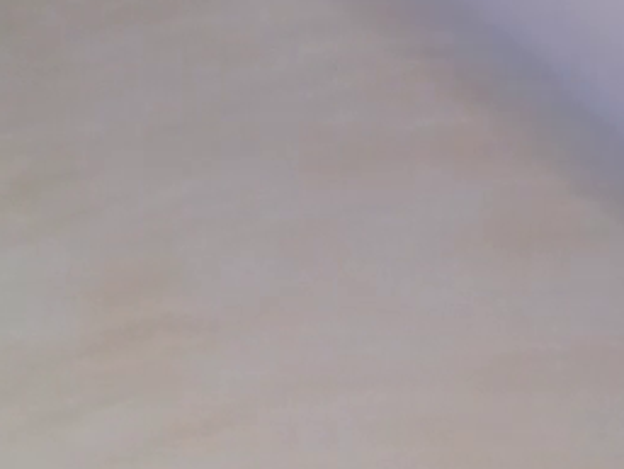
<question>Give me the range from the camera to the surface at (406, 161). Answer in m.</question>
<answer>0.568</answer>
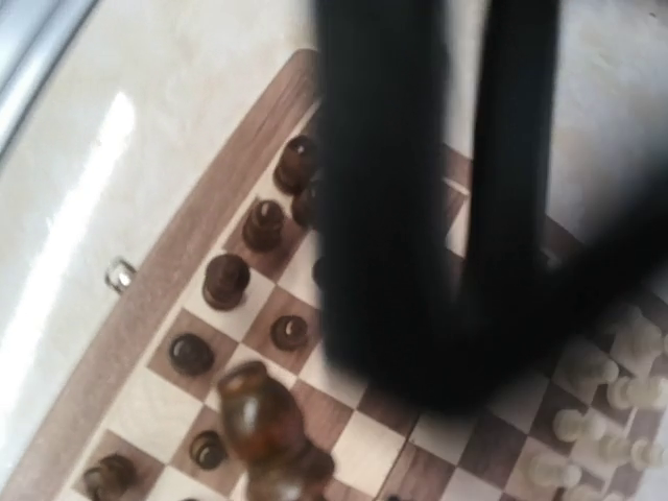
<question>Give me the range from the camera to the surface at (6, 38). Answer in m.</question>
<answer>0.253</answer>
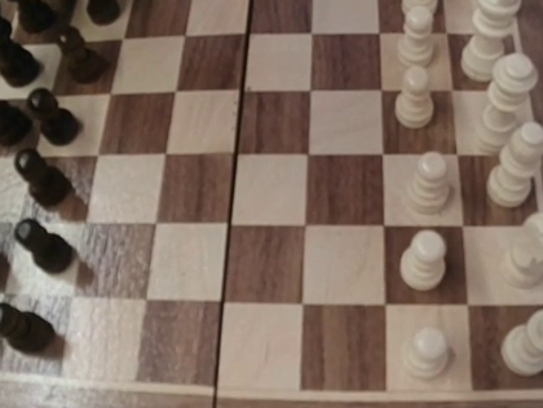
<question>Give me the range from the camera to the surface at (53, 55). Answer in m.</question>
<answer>0.300</answer>
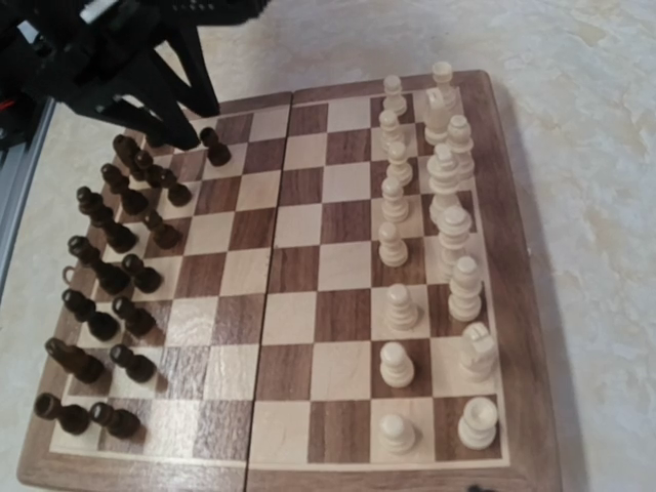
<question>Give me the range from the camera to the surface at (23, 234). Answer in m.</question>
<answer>0.408</answer>
